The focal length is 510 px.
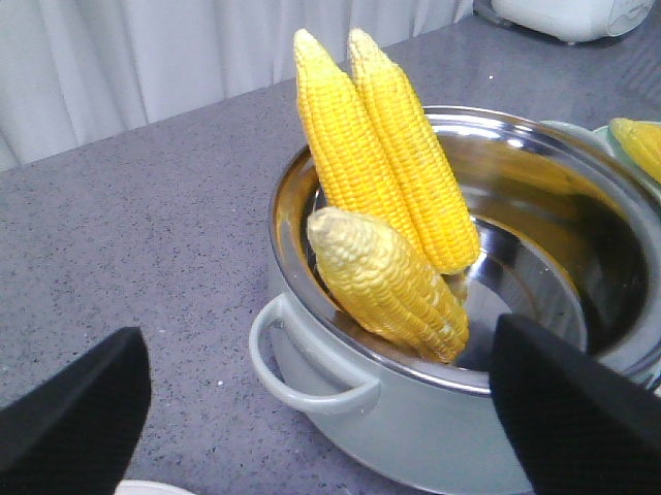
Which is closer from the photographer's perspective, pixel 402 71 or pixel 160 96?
pixel 402 71

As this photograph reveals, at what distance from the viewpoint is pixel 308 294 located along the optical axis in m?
0.263

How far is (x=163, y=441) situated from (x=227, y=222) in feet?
0.704

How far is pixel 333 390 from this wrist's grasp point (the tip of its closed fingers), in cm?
15.2

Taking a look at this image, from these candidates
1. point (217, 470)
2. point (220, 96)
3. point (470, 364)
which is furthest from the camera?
point (220, 96)

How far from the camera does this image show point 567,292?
0.363 meters

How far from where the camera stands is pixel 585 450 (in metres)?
0.084

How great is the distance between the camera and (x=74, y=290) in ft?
1.421

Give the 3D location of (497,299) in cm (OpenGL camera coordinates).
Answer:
(13.7, -5.9, -39.5)

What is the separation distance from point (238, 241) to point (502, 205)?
23.4cm

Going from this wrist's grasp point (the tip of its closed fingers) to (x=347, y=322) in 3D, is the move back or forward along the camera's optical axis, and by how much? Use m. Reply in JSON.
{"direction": "forward", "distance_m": 0.133}

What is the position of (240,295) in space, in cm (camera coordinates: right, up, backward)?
(-6.7, -6.1, -43.0)

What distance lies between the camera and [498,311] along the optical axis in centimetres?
38.8

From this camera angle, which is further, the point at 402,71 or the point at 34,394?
the point at 402,71

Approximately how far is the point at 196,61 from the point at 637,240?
494 mm

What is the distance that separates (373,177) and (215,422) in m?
0.197

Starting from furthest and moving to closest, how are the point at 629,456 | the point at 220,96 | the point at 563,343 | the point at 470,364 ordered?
1. the point at 220,96
2. the point at 470,364
3. the point at 563,343
4. the point at 629,456

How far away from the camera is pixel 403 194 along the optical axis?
0.347 metres

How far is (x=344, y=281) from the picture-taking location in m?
0.209

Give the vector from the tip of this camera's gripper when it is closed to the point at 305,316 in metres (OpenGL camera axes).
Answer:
(-0.007, -0.017, -0.138)

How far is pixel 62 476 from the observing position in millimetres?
82

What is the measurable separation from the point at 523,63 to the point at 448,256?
1.688ft

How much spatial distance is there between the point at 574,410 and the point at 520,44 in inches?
32.17

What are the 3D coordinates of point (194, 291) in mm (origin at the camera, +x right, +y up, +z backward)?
(-106, -58, -433)

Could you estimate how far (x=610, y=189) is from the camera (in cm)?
33.2

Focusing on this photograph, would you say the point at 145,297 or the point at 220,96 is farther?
the point at 220,96

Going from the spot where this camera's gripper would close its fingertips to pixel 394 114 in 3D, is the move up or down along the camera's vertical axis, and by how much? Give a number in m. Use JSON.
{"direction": "up", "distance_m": 0.102}
